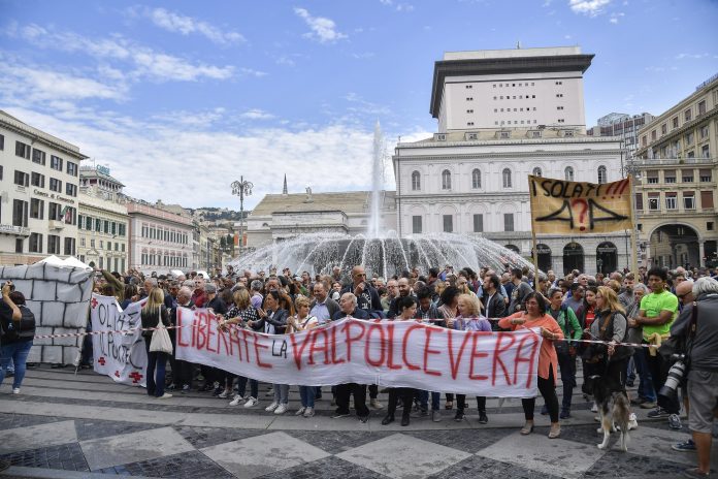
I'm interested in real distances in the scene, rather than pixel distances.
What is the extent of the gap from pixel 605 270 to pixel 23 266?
63.7 m

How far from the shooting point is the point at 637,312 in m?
6.66

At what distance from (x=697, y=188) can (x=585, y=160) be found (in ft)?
45.7

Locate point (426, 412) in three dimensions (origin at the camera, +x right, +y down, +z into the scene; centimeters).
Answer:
(93, 239, 638)

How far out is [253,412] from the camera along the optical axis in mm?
6539

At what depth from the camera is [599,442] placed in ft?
17.3

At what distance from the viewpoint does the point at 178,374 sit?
7.90m

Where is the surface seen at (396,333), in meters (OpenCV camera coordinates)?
(0.50, 1.25, 6.13)

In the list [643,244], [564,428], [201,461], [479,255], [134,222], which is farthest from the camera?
[134,222]

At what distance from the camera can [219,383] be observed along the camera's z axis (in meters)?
7.61

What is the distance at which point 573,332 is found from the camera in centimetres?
638

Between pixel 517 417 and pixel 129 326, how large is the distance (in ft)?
22.1

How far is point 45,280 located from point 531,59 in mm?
79077

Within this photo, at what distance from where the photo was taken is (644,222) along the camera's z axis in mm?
56594

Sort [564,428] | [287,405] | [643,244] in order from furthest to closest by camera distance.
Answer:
[643,244]
[287,405]
[564,428]

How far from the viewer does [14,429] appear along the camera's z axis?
5.71 meters

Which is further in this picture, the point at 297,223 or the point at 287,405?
the point at 297,223

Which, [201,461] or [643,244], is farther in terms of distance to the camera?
[643,244]

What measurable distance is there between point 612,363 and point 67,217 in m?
57.0

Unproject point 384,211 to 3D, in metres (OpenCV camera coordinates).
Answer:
(3.78, -4.25, 69.19)

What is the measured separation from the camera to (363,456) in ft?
16.1

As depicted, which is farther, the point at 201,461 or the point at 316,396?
the point at 316,396

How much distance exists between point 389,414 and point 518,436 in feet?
5.22
